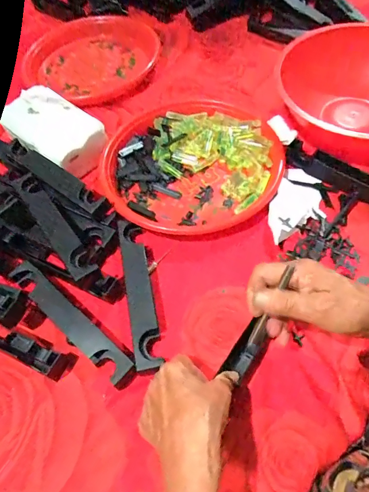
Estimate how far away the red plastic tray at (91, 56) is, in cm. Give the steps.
Endpoints: (21, 66), (160, 51)
True size: about 26.9 cm
Apparent size = sqrt((160 - 21)^2 + (66 - 51)^2) = 140 px
Focal length: about 370 px
Depth = focal length * true size / apparent size = 370 * 26.9 / 140 = 71.1 cm
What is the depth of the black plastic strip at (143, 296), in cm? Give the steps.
Endpoints: (130, 222), (150, 371)
True size: about 17.4 cm
Apparent size = sqrt((150 - 130)^2 + (371 - 222)^2) = 150 px
Depth = focal length * true size / apparent size = 370 * 17.4 / 150 = 42.9 cm
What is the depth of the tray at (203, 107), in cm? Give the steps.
Endpoints: (98, 167), (284, 167)
True size: about 26.9 cm
Apparent size = 284 - 98 = 186 px
Depth = focal length * true size / apparent size = 370 * 26.9 / 186 = 53.5 cm
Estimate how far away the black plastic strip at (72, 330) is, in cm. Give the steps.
Endpoints: (15, 267), (128, 377)
True size: about 17.7 cm
Apparent size = sqrt((128 - 15)^2 + (377 - 267)^2) = 158 px
Depth = focal length * true size / apparent size = 370 * 17.7 / 158 = 41.4 cm
